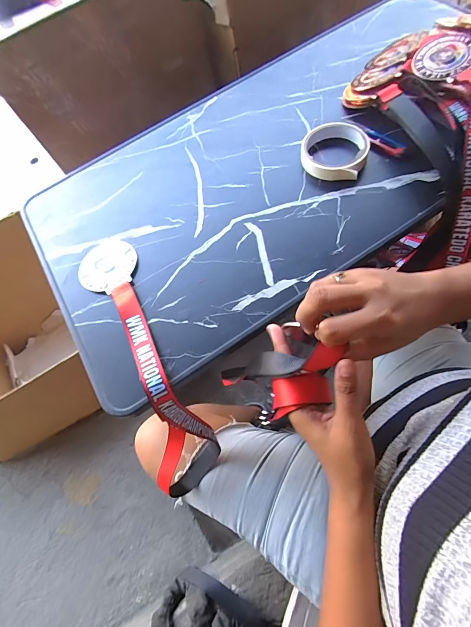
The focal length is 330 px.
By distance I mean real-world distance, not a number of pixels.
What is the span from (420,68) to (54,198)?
0.541 m

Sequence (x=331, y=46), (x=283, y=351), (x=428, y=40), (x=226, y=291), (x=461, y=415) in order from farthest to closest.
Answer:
(x=331, y=46)
(x=428, y=40)
(x=226, y=291)
(x=283, y=351)
(x=461, y=415)

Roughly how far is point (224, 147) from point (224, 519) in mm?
564

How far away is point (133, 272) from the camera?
42.1cm

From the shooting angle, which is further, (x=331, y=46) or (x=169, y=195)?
(x=331, y=46)

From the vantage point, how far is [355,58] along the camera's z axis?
0.521m

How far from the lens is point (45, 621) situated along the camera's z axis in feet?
2.304

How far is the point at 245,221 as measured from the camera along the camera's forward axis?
425mm

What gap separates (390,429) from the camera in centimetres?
35.5

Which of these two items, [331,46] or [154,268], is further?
[331,46]

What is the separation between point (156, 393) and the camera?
343 mm

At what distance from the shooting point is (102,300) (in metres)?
0.410

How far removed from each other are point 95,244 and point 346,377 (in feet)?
1.221

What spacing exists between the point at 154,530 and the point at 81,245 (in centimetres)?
63.8

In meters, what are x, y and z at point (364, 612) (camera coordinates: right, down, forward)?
(0.103, 0.238, 0.253)

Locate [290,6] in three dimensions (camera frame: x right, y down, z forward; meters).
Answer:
(0.108, -0.603, 0.635)

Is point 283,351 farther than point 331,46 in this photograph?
No

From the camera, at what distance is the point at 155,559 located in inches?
27.96

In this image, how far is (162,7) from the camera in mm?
638

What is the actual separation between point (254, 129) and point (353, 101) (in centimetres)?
14.7

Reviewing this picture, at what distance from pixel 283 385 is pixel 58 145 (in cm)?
69.1

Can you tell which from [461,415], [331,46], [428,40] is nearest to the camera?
[461,415]

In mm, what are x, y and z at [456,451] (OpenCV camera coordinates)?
(152, 95, 216)
